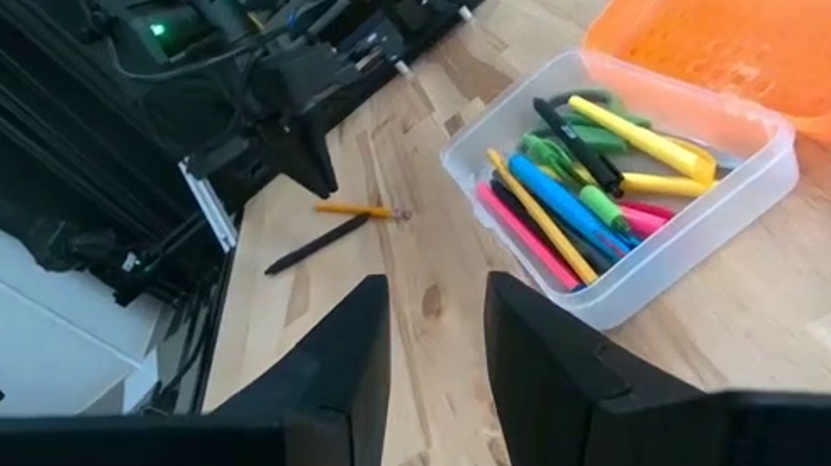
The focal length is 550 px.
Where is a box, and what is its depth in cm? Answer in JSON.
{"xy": [716, 121], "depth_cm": 28.5}
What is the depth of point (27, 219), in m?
0.819
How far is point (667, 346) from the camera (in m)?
0.249
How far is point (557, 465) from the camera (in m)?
0.069
